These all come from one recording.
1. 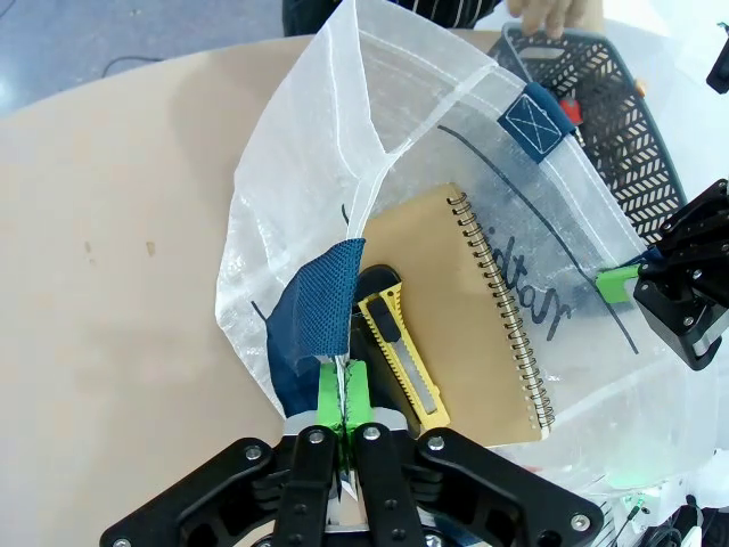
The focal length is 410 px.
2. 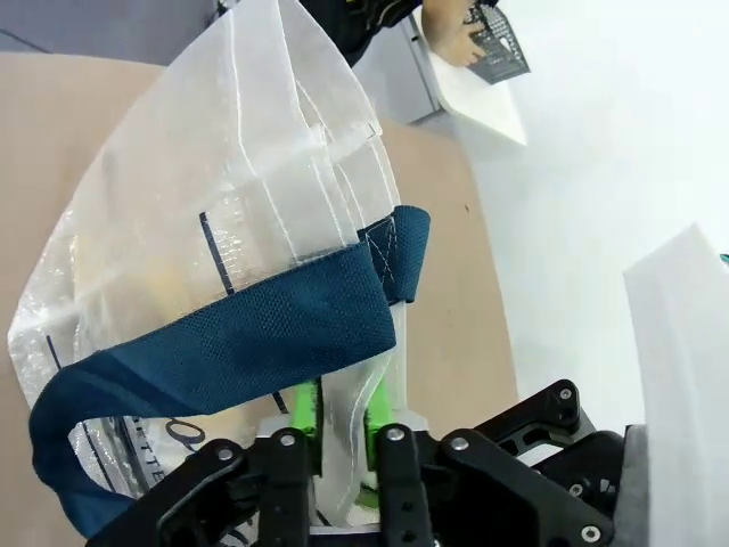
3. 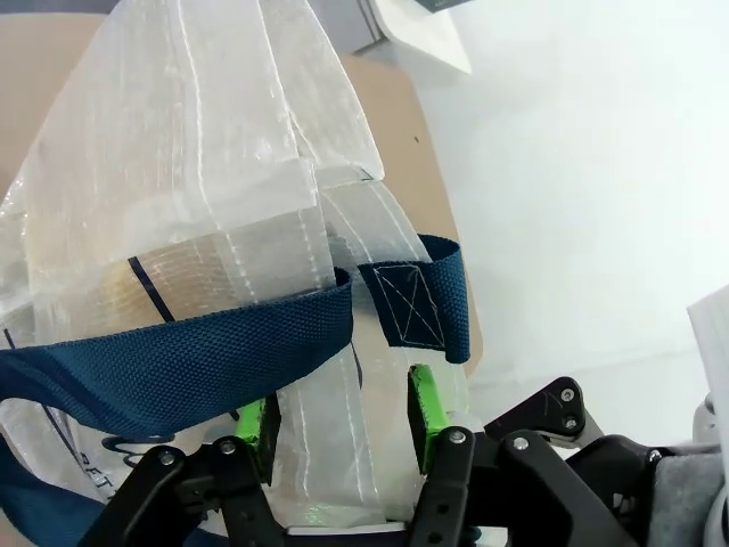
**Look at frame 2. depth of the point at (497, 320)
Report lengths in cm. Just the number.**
73.9

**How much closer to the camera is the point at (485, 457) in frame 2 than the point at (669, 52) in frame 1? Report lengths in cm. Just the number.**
65.7

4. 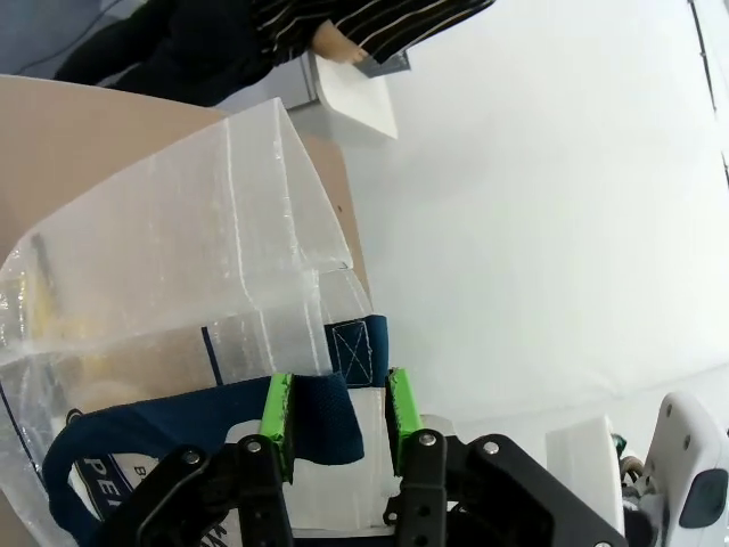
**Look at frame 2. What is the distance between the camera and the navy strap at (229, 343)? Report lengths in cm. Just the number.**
12.1

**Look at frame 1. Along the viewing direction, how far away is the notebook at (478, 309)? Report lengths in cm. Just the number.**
22.0

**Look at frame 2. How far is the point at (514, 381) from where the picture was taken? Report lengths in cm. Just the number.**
76.2

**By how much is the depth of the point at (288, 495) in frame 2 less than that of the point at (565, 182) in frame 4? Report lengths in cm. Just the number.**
99.3

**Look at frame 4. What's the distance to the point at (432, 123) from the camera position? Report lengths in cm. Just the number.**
113.2

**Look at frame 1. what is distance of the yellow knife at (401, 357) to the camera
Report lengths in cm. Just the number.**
23.3

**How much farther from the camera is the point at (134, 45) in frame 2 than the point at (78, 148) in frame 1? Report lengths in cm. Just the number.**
86.1

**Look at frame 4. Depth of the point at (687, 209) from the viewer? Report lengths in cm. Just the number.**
100.6

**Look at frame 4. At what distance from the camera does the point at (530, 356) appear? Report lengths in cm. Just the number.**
118.2

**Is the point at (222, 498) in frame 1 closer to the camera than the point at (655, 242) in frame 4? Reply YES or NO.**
YES

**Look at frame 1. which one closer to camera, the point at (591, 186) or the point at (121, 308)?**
point at (591, 186)

